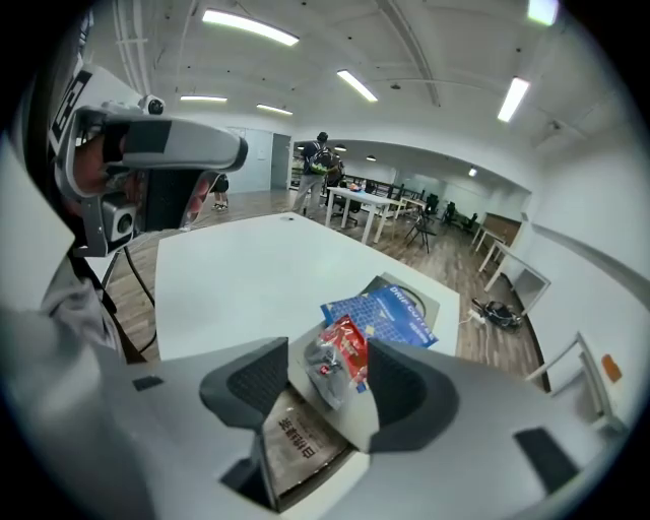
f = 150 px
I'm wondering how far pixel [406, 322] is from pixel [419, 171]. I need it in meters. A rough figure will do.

6.46

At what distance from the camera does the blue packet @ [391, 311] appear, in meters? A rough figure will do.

0.17

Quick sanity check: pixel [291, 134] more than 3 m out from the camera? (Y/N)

Y

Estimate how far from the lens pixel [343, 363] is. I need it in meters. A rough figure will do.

0.12

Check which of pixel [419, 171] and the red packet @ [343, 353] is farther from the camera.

pixel [419, 171]

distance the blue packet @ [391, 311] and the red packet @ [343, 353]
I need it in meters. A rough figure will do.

0.08

